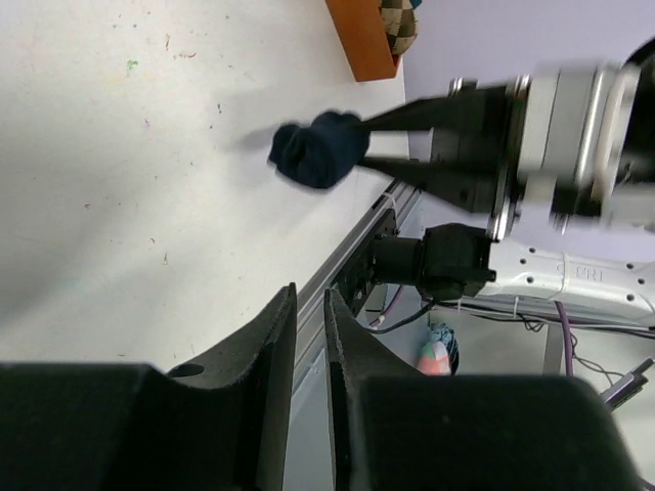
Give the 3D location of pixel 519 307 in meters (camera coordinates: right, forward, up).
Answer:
(0.381, 0.784, -0.117)

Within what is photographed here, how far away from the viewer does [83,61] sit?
0.19 m

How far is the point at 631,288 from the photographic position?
42.1 centimetres

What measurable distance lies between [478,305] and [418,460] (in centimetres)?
85.3

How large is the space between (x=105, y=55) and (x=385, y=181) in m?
0.46

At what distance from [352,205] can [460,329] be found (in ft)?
2.07

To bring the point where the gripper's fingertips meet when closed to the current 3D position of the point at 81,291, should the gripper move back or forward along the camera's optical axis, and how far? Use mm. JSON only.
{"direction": "forward", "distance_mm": 44}

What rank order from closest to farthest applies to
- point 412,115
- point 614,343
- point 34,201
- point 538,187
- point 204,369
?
point 204,369, point 34,201, point 538,187, point 412,115, point 614,343

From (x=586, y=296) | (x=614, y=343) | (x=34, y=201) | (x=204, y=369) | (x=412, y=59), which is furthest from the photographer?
(x=614, y=343)

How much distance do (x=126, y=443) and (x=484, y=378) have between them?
30 millimetres

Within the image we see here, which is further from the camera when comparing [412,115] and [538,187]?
[412,115]

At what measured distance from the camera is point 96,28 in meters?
0.19

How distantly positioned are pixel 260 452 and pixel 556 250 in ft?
2.56

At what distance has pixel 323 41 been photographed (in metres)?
0.40

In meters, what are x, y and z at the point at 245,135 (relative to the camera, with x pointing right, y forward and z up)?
(-0.060, 0.297, 0.084)

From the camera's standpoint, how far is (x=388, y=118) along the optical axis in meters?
0.24

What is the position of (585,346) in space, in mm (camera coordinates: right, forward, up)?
(514, 783, -194)

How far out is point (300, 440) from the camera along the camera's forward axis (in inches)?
15.91

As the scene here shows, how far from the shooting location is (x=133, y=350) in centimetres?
22.2

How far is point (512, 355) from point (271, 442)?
1017mm

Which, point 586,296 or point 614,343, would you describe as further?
point 614,343

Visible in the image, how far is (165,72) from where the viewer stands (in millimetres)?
228

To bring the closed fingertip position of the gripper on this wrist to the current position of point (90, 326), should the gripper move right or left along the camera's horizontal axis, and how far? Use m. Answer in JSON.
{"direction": "left", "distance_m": 0.112}

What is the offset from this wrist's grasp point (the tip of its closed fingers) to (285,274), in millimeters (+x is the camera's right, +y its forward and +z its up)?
(-31, 212, -6)

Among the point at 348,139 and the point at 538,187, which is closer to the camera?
the point at 538,187

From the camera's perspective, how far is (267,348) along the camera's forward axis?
0.09 meters

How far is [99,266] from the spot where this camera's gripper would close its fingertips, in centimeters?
12.0
